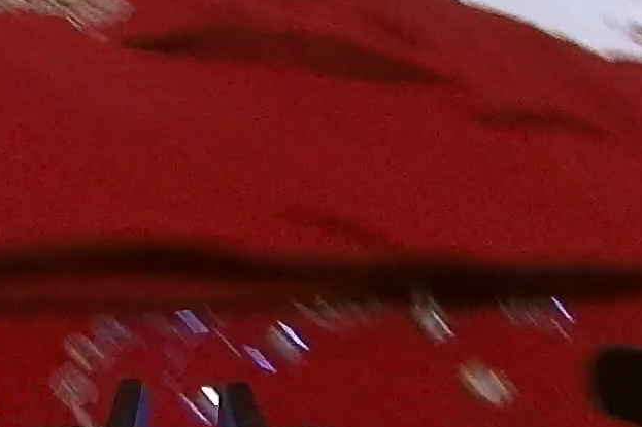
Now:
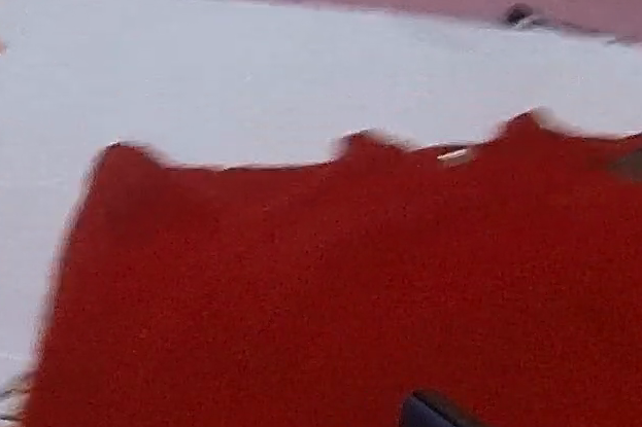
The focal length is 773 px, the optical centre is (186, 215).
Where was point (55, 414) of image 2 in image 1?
out of view
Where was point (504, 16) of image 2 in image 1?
out of view
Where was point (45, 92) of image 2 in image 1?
out of view
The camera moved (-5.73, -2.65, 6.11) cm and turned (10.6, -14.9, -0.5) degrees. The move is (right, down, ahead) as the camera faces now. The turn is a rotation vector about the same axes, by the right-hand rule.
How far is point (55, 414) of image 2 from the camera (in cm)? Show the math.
Same point in image 1: out of view, so can't triangulate
Depth ≈ 17.4 cm
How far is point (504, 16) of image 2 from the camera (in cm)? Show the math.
Same point in image 1: out of view, so can't triangulate
Depth ≈ 101.3 cm
